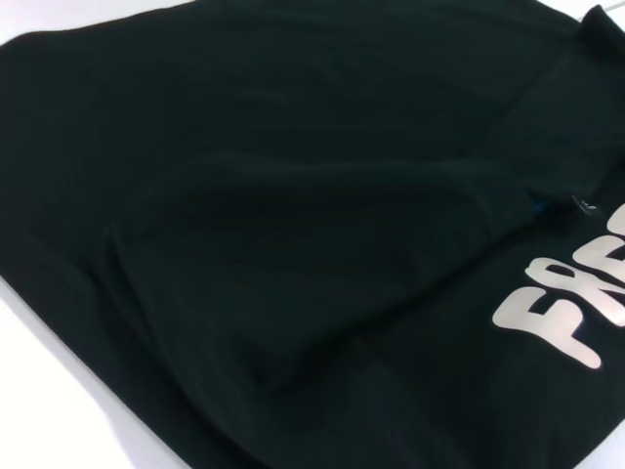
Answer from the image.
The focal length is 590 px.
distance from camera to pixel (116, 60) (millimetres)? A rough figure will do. about 395 mm
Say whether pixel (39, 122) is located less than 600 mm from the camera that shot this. yes
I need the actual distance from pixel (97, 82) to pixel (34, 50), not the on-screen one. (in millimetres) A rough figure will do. about 58 mm
